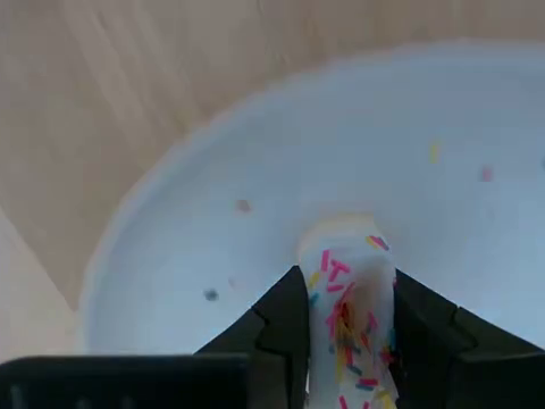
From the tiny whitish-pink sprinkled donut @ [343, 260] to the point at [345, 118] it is 3.6 cm.
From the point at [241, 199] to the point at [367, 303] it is 4.4 cm.
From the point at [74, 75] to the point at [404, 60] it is 8.3 cm.
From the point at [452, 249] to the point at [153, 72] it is 9.7 cm.
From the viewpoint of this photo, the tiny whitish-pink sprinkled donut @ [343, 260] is 9.5 cm away.
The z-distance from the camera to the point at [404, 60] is 8.8 cm.
